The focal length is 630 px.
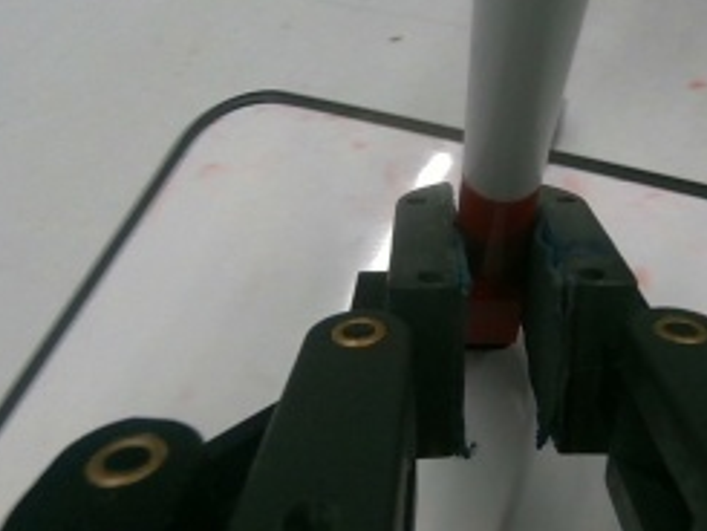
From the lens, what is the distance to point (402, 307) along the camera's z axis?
0.075m

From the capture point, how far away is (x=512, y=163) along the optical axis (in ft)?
0.258

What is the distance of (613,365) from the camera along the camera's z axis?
0.071m

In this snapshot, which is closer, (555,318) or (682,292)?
(555,318)

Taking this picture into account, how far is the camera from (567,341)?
0.240 ft

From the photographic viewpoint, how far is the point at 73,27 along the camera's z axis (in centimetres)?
19.0

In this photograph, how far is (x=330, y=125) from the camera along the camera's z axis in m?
0.150

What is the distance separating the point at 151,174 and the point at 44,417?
58 mm

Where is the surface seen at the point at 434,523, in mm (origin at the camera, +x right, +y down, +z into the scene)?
(13, 42, 101)

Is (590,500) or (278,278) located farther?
(278,278)

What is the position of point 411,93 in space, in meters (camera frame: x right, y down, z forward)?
(0.014, -0.041, 0.152)

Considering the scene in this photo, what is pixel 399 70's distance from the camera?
0.156m

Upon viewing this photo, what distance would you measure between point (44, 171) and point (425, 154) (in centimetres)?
9.3

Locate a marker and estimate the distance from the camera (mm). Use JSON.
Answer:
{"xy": [512, 93], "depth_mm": 69}

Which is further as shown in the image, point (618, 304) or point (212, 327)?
point (212, 327)

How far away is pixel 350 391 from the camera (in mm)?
61

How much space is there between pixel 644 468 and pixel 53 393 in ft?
0.362
